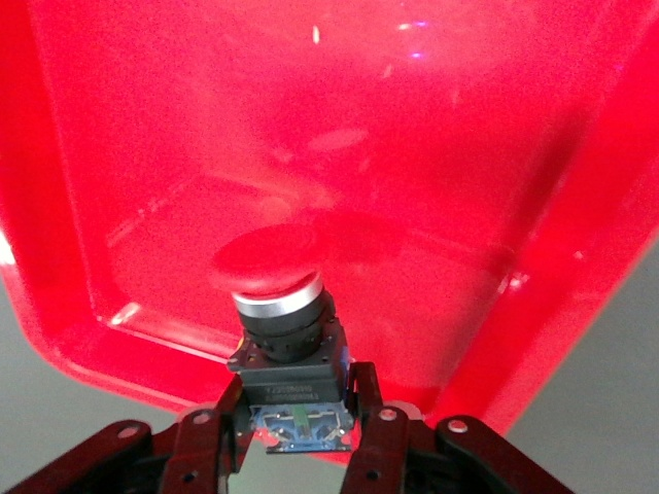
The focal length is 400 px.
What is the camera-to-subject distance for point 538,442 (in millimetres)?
232

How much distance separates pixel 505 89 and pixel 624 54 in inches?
1.41

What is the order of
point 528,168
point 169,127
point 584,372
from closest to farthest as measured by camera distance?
point 528,168 → point 169,127 → point 584,372

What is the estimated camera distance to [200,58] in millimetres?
155

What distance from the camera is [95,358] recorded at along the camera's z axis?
0.791ft

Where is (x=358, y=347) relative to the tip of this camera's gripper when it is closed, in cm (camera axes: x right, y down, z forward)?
(2.5, -0.9, 5.5)

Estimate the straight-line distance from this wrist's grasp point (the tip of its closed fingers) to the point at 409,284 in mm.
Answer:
71

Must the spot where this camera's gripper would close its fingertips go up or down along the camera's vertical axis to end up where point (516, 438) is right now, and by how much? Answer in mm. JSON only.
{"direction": "down", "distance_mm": 49}

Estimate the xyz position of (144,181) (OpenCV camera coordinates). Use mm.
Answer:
(-91, -34, 191)

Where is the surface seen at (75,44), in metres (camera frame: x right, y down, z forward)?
(-0.106, -0.085, 0.162)

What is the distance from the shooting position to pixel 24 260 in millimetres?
201

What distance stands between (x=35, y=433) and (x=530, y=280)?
43.3 cm

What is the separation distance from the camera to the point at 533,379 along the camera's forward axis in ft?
0.549

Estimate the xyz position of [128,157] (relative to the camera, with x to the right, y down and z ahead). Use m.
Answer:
(-0.096, -0.044, 0.186)

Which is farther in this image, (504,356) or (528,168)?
(504,356)

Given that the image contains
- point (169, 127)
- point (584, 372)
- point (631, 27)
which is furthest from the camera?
point (584, 372)

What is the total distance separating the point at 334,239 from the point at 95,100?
0.122m

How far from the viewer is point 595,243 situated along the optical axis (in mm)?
141

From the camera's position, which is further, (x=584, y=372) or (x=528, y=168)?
(x=584, y=372)

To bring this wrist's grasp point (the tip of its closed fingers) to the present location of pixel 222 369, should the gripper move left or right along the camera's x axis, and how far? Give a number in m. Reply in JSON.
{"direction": "left", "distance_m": 0.058}

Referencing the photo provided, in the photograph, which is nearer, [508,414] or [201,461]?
[201,461]

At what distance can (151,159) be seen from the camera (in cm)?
18.4

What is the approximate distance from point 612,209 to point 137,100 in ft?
0.620

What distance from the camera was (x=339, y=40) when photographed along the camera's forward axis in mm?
142

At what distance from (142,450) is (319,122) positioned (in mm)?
126

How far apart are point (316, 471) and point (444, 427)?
0.225 meters

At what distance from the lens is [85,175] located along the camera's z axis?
0.645 feet
